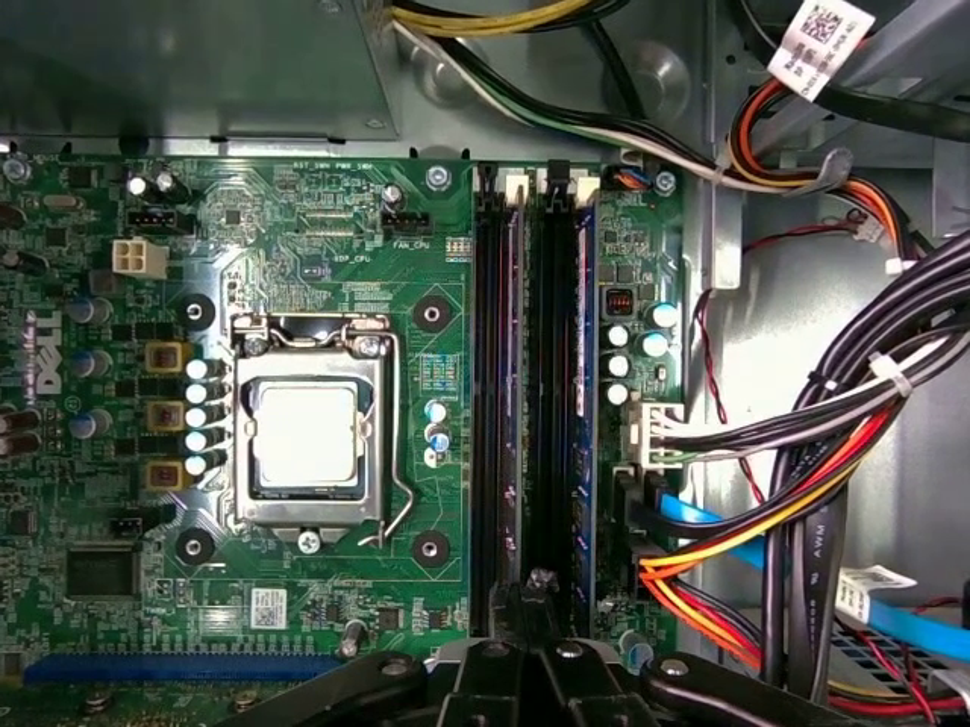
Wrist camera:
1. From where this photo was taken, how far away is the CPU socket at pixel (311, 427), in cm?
Estimated at 18.7 cm.
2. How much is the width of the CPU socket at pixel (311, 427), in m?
Maybe 0.046 m.
